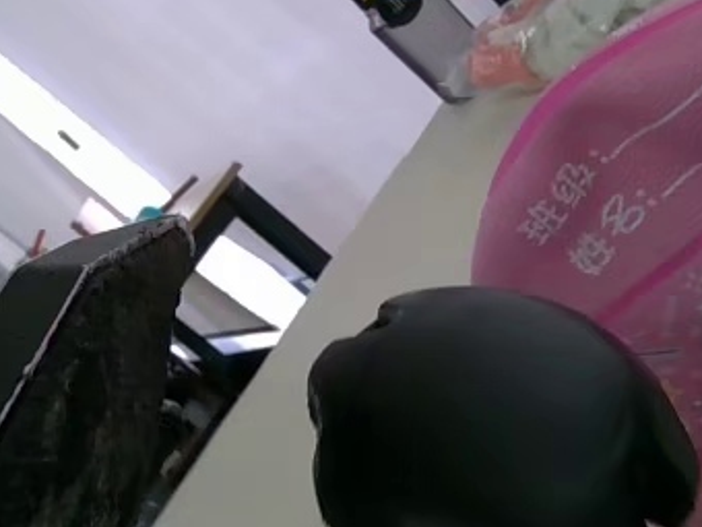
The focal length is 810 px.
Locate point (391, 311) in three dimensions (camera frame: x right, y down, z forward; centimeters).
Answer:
(0.5, 0.6, 10.1)

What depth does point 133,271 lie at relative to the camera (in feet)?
0.283

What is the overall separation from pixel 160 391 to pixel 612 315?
0.205 meters

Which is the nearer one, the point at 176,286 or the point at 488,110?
the point at 176,286

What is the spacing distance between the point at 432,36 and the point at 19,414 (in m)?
0.811

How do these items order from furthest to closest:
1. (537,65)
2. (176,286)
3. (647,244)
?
(537,65), (647,244), (176,286)

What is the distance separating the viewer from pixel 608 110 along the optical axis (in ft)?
0.807

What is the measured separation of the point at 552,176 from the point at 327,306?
53.9 centimetres

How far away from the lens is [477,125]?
79.6 centimetres

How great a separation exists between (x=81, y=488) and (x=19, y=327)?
1.5cm

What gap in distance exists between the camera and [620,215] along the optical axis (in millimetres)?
262

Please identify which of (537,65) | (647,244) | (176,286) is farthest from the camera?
(537,65)

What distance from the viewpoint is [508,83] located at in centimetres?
70.9

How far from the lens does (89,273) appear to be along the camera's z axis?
76 millimetres

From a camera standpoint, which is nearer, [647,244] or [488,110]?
[647,244]

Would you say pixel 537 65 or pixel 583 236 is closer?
pixel 583 236

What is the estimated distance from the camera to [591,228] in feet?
0.874

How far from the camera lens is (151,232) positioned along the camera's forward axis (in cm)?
9.4

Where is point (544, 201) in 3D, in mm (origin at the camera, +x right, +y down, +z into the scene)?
(65, -21, 269)

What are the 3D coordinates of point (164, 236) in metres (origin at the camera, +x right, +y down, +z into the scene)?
(-0.022, -0.003, 0.096)

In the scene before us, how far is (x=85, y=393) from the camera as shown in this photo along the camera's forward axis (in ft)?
0.243
